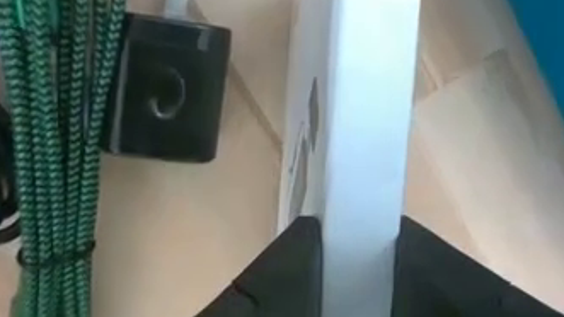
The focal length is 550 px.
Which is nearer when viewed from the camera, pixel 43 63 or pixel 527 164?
pixel 43 63

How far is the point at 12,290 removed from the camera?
7.25 inches

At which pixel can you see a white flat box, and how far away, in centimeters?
(360, 87), 9.1 centimeters

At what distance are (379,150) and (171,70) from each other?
0.243ft

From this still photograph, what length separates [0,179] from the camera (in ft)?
0.512

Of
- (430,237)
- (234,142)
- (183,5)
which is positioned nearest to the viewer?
(430,237)

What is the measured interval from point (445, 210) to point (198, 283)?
0.094 m

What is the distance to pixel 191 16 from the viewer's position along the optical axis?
0.176 m

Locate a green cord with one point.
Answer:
(53,87)

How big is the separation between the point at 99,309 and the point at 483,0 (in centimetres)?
17.0

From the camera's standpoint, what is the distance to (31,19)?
130mm

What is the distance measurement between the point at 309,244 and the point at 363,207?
1.2 centimetres

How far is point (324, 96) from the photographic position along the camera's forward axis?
9.5cm

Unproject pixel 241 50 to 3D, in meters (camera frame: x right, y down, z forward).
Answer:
(-0.013, -0.035, 0.180)

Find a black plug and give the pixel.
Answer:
(167,87)

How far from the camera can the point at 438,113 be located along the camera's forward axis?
0.198 m

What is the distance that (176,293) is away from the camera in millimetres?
194

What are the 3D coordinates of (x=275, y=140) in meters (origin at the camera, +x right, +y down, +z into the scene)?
(-0.002, -0.006, 0.189)

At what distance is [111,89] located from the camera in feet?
0.478

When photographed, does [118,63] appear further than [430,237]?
Yes
